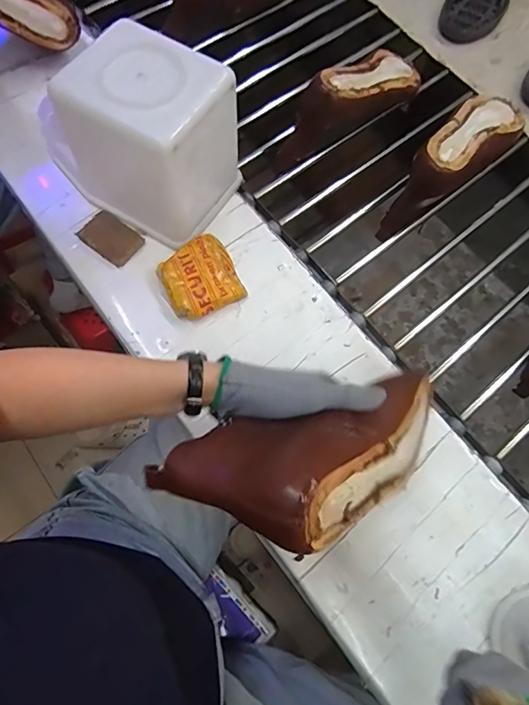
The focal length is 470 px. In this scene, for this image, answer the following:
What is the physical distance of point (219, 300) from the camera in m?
0.538

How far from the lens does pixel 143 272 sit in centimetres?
56.3

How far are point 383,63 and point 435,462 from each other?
56.7cm

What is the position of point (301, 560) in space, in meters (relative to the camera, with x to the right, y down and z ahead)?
(0.036, 0.207, 0.460)

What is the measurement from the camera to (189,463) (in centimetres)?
35.0

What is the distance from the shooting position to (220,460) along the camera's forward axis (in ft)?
1.131

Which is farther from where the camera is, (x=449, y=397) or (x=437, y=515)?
(x=449, y=397)

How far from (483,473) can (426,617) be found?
0.156 metres

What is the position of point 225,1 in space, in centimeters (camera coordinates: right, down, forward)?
(-6.1, -53.5, 71.9)

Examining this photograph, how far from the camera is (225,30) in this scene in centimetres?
80.0

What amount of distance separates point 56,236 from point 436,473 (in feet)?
1.713

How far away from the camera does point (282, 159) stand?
68.8cm

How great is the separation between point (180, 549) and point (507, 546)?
1.163 feet

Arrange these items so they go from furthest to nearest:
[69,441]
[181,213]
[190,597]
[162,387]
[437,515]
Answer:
[69,441], [181,213], [437,515], [190,597], [162,387]

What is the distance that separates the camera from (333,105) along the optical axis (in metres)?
0.618

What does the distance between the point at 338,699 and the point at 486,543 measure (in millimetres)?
239

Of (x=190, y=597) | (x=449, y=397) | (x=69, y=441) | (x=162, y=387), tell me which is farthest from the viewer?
(x=69, y=441)

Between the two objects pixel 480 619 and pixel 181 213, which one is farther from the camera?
pixel 181 213

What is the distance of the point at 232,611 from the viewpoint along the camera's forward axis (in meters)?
0.623

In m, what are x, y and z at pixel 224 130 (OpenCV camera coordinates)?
(-0.044, -0.240, 0.509)

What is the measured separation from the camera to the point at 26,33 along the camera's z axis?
2.058 ft

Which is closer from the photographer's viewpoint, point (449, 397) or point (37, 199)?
point (37, 199)

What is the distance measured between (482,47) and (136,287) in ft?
2.395
